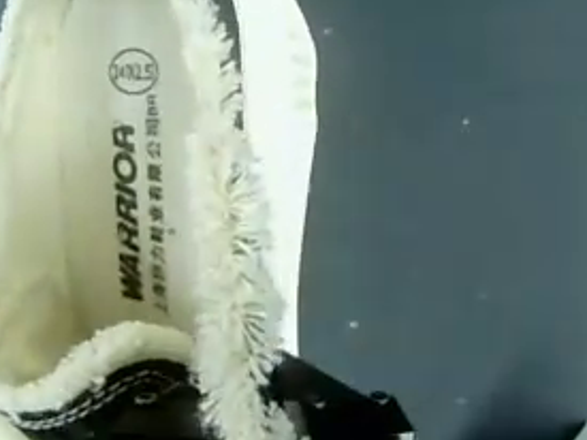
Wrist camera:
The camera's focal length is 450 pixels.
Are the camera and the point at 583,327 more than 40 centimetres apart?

no

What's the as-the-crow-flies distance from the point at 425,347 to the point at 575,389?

11.5 centimetres

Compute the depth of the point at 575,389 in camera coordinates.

24.4 centimetres

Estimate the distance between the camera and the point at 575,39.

20.0 centimetres

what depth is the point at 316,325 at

28.1 centimetres

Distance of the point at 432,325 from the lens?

26.1 centimetres

